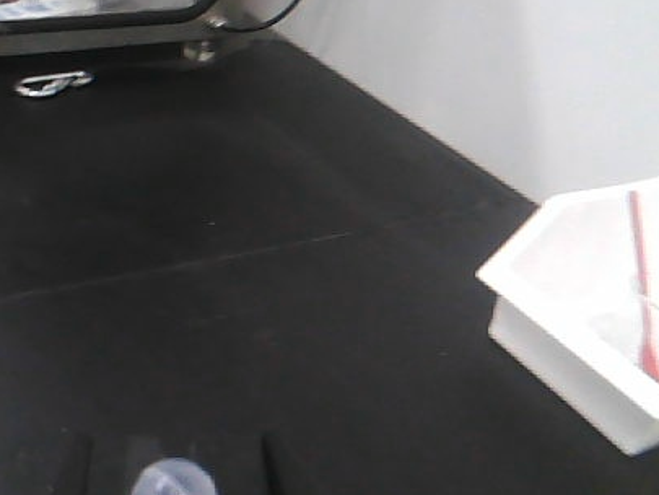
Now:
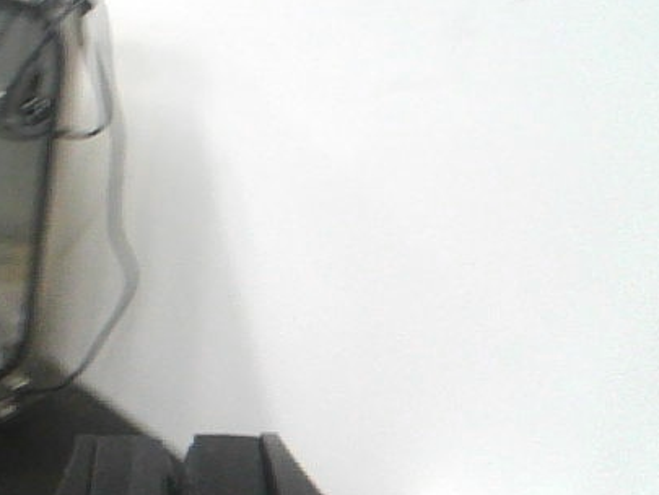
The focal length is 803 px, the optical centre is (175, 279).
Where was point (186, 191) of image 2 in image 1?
out of view
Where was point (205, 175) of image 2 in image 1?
out of view
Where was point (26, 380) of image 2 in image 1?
[225, 20]
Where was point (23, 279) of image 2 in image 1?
out of view
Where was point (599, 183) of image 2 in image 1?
out of view
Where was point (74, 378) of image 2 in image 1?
[278, 30]
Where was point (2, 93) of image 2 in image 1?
out of view
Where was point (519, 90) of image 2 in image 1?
out of view
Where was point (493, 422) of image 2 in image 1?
out of view
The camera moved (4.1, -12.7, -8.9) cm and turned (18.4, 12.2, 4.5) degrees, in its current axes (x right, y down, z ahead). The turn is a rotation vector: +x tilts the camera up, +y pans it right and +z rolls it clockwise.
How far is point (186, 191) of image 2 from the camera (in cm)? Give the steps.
Same point in image 1: out of view, so can't triangulate
Estimated depth ≈ 105.4 cm
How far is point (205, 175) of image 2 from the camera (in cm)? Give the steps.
Same point in image 1: out of view, so can't triangulate
Estimated depth ≈ 102.4 cm
